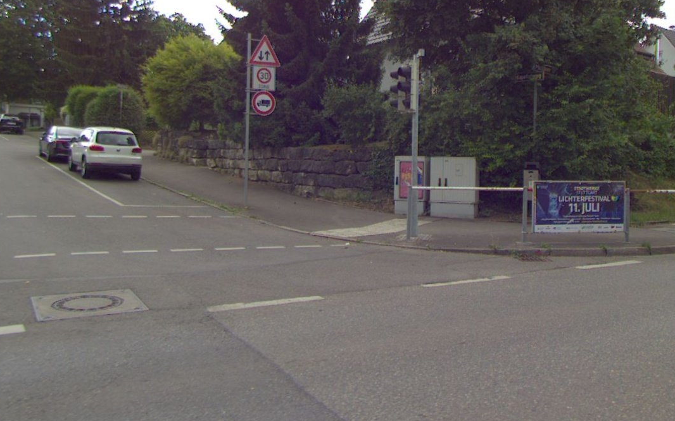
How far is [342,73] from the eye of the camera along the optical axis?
21084 millimetres

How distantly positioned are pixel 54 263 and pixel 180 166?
15.6 meters

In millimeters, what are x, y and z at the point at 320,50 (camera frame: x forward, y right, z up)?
(22308, -636, 5588)

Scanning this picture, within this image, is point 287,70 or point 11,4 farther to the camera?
point 11,4

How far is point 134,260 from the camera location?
8337mm

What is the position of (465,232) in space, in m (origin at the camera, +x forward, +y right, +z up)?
(11.74, 2.39, -0.38)

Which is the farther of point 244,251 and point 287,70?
point 287,70

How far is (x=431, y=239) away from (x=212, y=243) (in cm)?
381

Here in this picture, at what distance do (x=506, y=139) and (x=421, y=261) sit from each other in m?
6.60

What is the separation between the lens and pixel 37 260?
26.4 feet

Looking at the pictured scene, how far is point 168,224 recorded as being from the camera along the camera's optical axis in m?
11.6

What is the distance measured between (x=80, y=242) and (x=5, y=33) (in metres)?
67.2

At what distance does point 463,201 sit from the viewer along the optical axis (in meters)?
15.0

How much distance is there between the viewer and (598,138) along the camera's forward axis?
47.5ft

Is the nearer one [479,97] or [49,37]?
[479,97]

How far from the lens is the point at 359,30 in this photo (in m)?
22.4

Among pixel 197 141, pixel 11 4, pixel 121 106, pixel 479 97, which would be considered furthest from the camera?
pixel 11 4

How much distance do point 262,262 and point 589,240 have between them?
6.05m

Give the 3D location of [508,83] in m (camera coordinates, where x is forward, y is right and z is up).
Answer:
(15.14, 4.23, 3.01)

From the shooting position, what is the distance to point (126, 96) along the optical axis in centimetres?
4016

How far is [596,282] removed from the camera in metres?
7.89

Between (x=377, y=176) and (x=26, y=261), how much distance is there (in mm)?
10304

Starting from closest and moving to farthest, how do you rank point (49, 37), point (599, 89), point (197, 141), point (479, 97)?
point (479, 97), point (599, 89), point (197, 141), point (49, 37)
